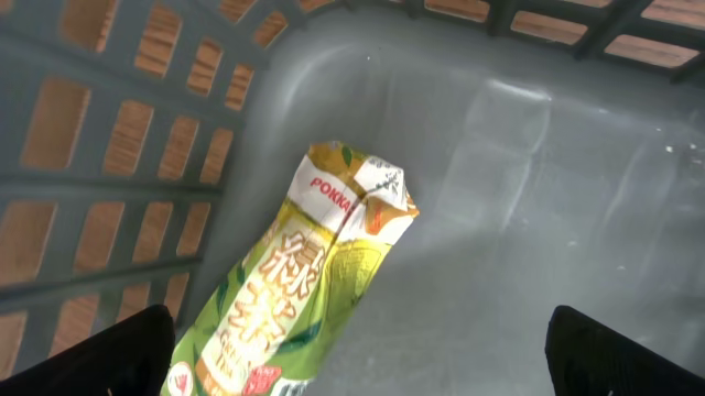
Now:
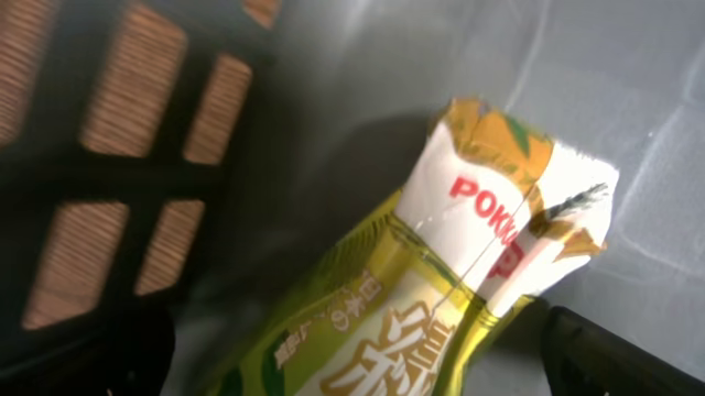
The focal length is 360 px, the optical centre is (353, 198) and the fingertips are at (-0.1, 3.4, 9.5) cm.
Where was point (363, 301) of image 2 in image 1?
[273, 231]
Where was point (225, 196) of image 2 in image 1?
[221, 199]
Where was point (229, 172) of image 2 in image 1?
[223, 187]
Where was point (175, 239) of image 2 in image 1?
[196, 223]
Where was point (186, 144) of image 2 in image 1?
[201, 173]
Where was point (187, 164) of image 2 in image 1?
[200, 183]
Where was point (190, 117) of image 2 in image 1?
[202, 159]
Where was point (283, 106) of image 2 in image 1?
[252, 148]
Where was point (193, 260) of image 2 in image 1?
[205, 236]
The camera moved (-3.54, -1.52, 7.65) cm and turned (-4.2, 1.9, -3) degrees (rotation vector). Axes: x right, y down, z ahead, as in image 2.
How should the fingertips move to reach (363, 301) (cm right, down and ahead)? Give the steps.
Same point in image 1: (273, 231)
Lens distortion: small
Without the rotation = (273, 231) rotated by (4.2, -1.9, 3) degrees = (260, 200)
Disparity in x = 260 - 363 = -103 px
Pixels from centre = 260 - 353 = -93 px
Depth = (focal length × move right - pixels from centre × move ahead) / disparity = (360 × (-3.54) - (-93) × 7.65) / (-103) = (-1274.4 - (-711.45)) / (-103) = -562.95 / (-103) = 5.5 cm
Right of the camera = (x - centre x) × depth / focal length = (363 - 353) × 5.5 / 360 = 0.2 cm
Down from the camera = (y - centre y) × depth / focal length = (301 - 198) × 5.5 / 360 = 1.6 cm
From the fingertips = (right, down, depth) - fingertips = (0.2, 1.6, 5.5) - (-0.1, 3.4, 9.5) = (0.3, -1.8, -4.0) cm
If I closed now, would that point be between the fingertips? no
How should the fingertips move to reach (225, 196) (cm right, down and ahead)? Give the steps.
Same point in image 1: (221, 199)
Lens distortion: small
Without the rotation = (221, 199) rotated by (4.2, -1.9, 3) degrees = (208, 165)
Disparity in y = 165 - 196 = -31 px
Pixels from centre = 165 - 198 = -33 px
Depth = (focal length × move down - pixels from centre × move ahead) / disparity = (360 × (-1.52) - (-33) × 7.65) / (-31) = (-547.2 - (-252.45)) / (-31) = -294.75 / (-31) = 9.5 cm
Right of the camera = (x - centre x) × depth / focal length = (225 - 353) × 9.5 / 360 = -3.4 cm
Down from the camera = (y - centre y) × depth / focal length = (196 - 198) × 9.5 / 360 = -0.1 cm
From the fingertips = (right, down, depth) - fingertips = (-3.4, -0.1, 9.5) - (-0.1, 3.4, 9.5) = (-3.3, -3.5, 0.0) cm
If I closed now, would that point be between the fingertips? no
